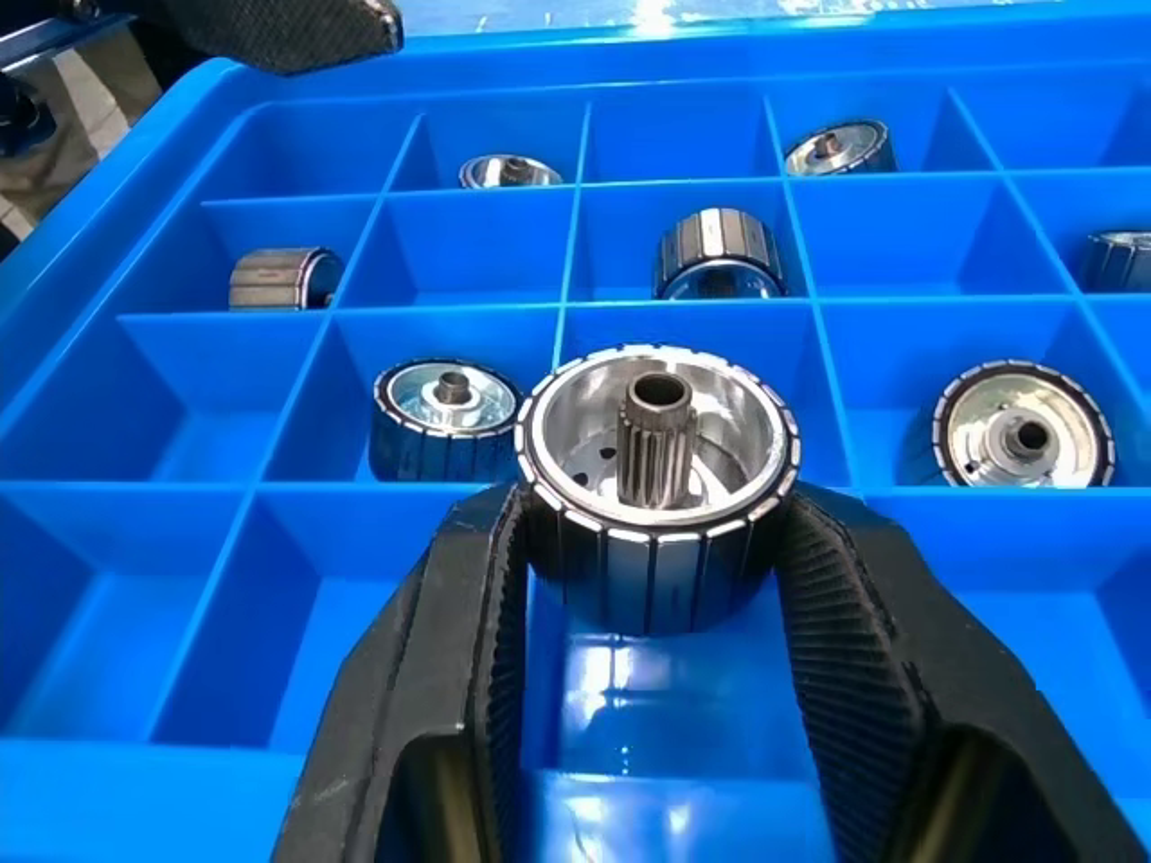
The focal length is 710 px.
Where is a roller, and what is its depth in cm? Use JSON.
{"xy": [657, 482], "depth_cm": 8.9}
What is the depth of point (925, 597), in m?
0.068
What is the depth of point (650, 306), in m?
0.154
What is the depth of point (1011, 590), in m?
0.135
